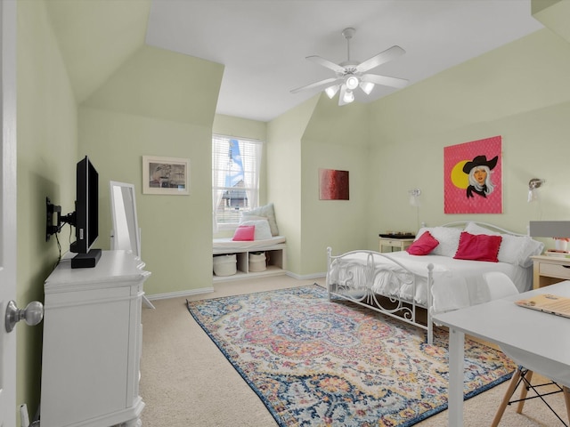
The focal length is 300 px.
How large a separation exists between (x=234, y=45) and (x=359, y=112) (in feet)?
8.68

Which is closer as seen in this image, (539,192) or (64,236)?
(64,236)

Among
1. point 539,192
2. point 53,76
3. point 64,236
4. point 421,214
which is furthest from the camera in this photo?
point 421,214

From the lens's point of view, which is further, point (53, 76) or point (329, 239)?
point (329, 239)

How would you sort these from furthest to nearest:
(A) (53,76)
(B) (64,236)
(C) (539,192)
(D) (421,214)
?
(D) (421,214) → (C) (539,192) → (B) (64,236) → (A) (53,76)

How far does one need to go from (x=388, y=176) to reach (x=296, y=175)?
1.63 meters

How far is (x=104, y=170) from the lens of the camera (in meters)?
3.64

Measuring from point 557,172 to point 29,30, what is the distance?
15.0ft

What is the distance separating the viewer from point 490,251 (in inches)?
132

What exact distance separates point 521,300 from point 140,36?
3642mm

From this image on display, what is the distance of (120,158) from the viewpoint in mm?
3723

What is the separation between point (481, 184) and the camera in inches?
154

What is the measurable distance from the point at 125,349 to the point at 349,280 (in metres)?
2.49

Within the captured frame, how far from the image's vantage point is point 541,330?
1120 mm

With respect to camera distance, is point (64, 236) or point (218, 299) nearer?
point (64, 236)

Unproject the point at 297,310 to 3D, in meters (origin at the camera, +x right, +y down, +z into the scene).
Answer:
(0.15, 1.10, 3.43)

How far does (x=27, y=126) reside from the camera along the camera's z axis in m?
1.42

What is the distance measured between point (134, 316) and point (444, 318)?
1439mm

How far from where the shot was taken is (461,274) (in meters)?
2.73

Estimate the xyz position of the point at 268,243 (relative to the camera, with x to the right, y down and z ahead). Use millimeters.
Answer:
(-288, 521, 5246)

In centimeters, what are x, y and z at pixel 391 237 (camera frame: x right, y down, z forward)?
(168, 37, 474)

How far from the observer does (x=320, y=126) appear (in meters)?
4.92

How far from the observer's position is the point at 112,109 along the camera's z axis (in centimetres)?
362
